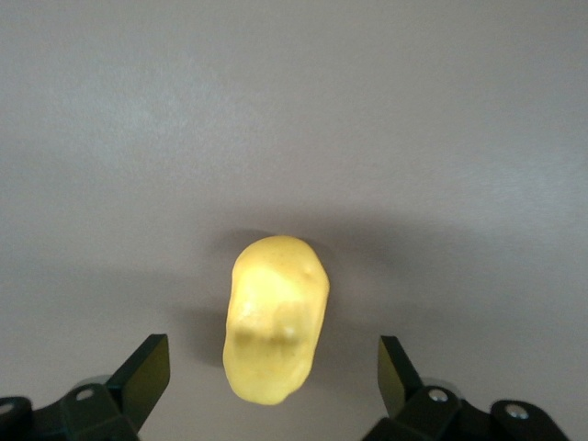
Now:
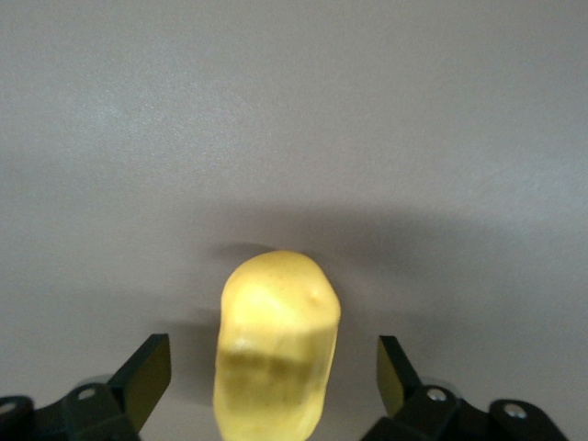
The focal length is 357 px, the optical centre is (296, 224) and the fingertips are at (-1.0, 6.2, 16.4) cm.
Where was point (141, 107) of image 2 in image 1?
[169, 112]
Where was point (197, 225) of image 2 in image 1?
[211, 213]
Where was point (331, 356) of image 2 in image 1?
[321, 323]
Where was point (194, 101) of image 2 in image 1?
[213, 109]
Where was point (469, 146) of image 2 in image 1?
[459, 156]
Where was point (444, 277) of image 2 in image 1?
[433, 276]
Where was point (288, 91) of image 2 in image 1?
[292, 103]
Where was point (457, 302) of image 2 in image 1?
[445, 298]
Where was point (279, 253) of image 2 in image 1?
[281, 237]
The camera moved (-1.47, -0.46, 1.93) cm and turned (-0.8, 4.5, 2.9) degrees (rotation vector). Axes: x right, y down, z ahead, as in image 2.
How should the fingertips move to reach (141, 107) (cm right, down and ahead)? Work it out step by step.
Match in image 1: (169, 112)
Lens distortion: small, but there's too little parallax to triangulate reliably
Depth ≈ 17.1 cm
Right of the camera = (x − centre x) × depth / focal length = (141 − 296) × 17.1 / 357 = -7.4 cm
Down from the camera = (y − centre y) × depth / focal length = (107 − 224) × 17.1 / 357 = -5.6 cm
Offset = (right, down, depth) − fingertips = (-7.4, -5.6, 17.1) − (-1.0, 6.2, 16.4) = (-6.4, -11.8, 0.7) cm
Would closing now pinch that exact spot? no
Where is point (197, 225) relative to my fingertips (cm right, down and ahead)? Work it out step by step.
Match in image 1: (211, 213)
Lens distortion: small
Without the rotation = (211, 213) rotated by (0.8, -4.5, -2.9) degrees = (180, 213)
Parallax in x = 180 − 197 = -17 px
Pixels from centre = 180 − 296 = -116 px
Depth = (focal length × move right − pixels from centre × move ahead) / parallax = (357 × (-1.47) − (-116) × 1.93) / (-17) = (-524.79 − (-223.88)) / (-17) = -300.91 / (-17) = 17.7 cm
Right of the camera = (x − centre x) × depth / focal length = (197 − 296) × 17.7 / 357 = -4.9 cm
Down from the camera = (y − centre y) × depth / focal length = (225 − 224) × 17.7 / 357 = 0.0 cm
Offset = (right, down, depth) − fingertips = (-4.9, 0.0, 17.7) − (-1.0, 6.2, 16.4) = (-3.9, -6.2, 1.3) cm
Would closing now pinch that exact spot? no
